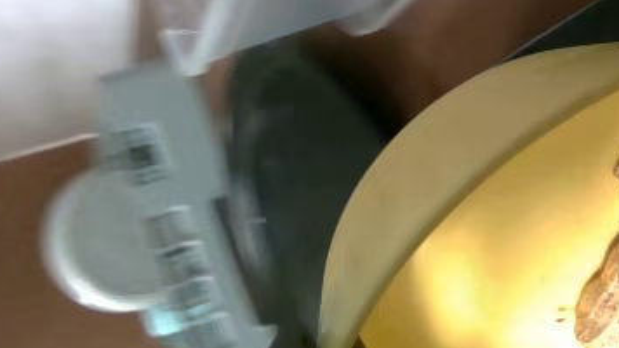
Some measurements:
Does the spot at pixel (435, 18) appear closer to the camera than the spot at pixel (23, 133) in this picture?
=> Yes
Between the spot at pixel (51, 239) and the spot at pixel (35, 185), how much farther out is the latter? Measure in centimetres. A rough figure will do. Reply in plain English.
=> by 54 centimetres
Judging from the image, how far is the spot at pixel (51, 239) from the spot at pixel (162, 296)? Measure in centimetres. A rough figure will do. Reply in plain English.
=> 14 centimetres or so.
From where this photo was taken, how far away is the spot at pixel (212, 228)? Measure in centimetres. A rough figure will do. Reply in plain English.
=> 61 centimetres from the camera.
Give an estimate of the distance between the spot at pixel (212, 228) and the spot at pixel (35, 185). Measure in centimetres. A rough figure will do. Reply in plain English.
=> Estimated: 74 centimetres.
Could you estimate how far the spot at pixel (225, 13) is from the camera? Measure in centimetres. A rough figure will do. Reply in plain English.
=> The camera is 19 centimetres from the spot at pixel (225, 13).
